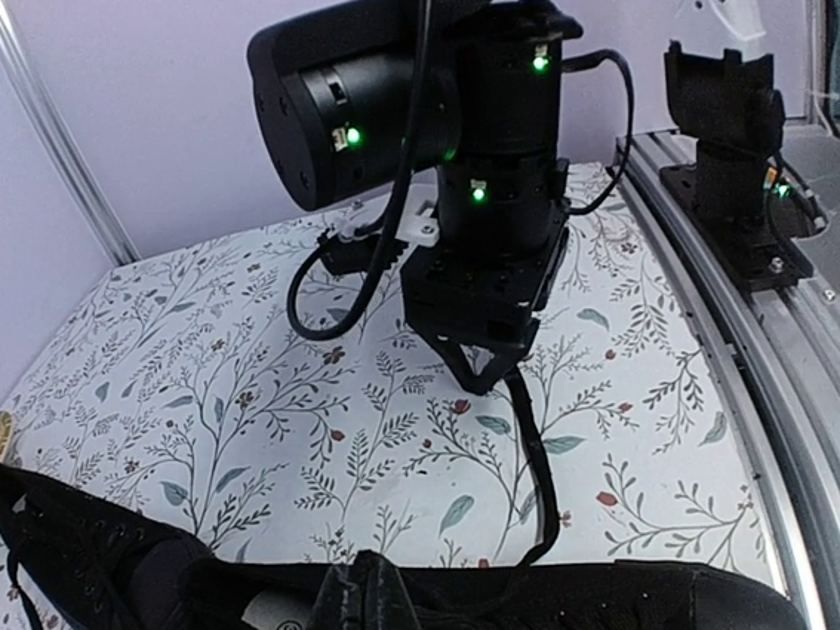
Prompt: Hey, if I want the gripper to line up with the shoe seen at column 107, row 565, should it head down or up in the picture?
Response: Down.

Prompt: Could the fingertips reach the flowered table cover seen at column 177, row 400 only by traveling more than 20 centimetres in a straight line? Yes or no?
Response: Yes.

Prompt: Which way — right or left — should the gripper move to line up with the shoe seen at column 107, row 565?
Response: Left.

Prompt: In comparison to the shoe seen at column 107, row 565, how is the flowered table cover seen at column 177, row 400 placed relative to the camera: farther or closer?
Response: Farther.

